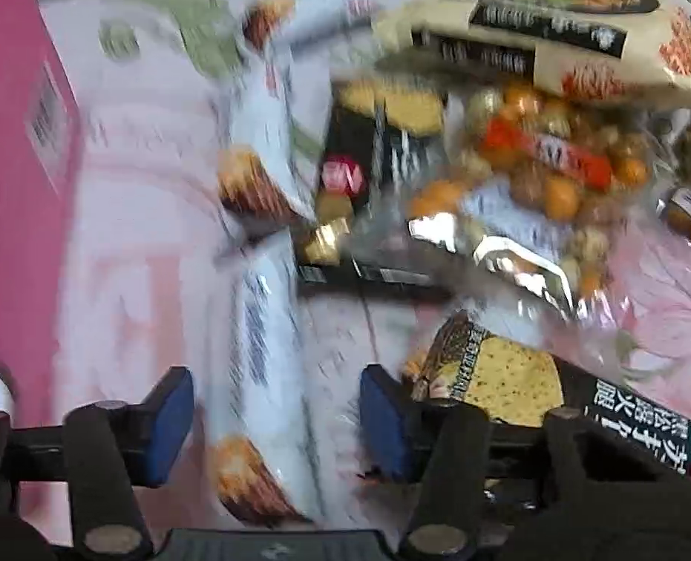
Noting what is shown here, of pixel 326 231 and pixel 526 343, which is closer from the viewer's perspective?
pixel 526 343

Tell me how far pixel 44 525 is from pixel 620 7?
347 millimetres

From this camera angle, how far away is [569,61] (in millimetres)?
223

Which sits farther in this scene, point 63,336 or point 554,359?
point 63,336

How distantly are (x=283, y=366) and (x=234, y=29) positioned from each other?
23.1 centimetres

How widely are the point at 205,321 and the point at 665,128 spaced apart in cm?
26.8

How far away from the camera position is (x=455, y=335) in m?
0.159

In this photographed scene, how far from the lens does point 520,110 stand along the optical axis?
0.237 metres

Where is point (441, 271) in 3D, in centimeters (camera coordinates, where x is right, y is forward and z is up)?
(3.2, 18.1, 0.3)

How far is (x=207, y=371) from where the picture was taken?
7.66 inches

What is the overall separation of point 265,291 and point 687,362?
0.174 meters

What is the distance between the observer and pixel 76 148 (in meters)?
0.245

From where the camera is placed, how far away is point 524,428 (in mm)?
102

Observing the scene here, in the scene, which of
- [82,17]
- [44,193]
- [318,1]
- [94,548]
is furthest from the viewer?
[82,17]

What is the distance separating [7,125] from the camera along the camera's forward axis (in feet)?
0.540

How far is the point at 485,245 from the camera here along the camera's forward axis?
18.1cm

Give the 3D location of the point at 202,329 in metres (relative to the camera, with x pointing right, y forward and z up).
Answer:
(-0.053, 0.203, -0.019)

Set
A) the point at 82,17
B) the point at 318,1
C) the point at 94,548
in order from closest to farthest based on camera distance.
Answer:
1. the point at 94,548
2. the point at 318,1
3. the point at 82,17

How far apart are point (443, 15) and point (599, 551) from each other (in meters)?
0.254

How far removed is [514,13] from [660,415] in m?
0.189

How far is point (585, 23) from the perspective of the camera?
223mm

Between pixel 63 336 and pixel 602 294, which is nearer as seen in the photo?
pixel 602 294

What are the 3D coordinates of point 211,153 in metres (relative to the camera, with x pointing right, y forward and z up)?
(-0.062, 0.249, 0.059)
